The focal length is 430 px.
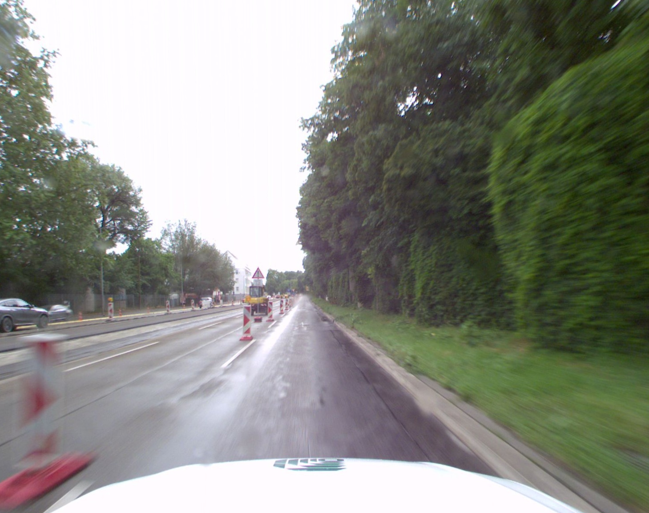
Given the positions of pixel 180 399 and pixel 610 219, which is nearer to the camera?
pixel 180 399

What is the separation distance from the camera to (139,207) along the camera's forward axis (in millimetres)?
61643

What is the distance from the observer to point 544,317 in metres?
8.16

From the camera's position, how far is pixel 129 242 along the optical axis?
64.6 metres

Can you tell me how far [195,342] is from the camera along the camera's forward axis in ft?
48.6

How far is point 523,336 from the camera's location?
8692mm

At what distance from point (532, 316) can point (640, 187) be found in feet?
8.81

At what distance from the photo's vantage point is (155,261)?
7525 centimetres

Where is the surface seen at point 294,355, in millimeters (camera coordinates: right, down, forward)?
(-833, 2613, 11254)

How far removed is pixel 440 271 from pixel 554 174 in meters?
6.82

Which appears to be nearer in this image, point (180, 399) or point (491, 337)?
point (180, 399)

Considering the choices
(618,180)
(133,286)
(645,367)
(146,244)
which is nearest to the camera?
(645,367)

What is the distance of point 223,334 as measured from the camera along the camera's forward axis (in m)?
18.0

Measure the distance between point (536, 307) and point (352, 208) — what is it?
18.0 metres

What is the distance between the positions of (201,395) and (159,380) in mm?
1738

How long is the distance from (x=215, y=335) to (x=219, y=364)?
8213 mm

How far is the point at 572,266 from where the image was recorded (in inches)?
311

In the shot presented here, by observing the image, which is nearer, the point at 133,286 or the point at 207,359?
the point at 207,359

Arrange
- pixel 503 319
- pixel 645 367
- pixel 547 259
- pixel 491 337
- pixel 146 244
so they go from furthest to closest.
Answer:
pixel 146 244 > pixel 503 319 > pixel 491 337 > pixel 547 259 > pixel 645 367

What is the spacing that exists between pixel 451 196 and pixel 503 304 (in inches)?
140

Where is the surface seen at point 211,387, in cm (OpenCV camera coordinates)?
(-201, 228, 730)

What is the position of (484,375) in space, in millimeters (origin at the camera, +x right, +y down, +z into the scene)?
(2447, 1826, 6666)

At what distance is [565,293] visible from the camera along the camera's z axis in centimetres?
784
